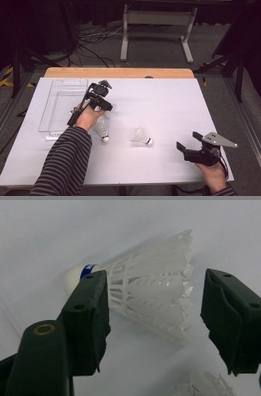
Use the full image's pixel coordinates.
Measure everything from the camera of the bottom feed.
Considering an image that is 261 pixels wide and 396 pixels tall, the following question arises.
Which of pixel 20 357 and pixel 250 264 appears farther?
pixel 250 264

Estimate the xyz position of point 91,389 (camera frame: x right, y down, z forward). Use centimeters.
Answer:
(-2.6, 6.0, 15.5)

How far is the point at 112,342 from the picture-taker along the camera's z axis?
15.8cm

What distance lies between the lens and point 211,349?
0.15m

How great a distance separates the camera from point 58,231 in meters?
0.17

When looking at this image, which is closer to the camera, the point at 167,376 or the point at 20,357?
the point at 20,357

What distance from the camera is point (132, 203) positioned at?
16.6 cm

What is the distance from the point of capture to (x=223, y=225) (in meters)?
0.16

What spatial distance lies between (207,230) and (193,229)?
0.036ft

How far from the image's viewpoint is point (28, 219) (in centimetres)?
16.8

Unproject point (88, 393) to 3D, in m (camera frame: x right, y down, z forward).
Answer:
(-0.028, 0.063, 0.155)

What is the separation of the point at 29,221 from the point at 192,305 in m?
0.13

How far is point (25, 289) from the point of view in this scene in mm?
163

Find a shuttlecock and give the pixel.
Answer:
(149, 284)

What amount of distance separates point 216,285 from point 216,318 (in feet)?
0.04

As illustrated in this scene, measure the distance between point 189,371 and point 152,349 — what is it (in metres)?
0.03

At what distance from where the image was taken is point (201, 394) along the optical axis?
0.15 m

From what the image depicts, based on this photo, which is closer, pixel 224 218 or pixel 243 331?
pixel 243 331
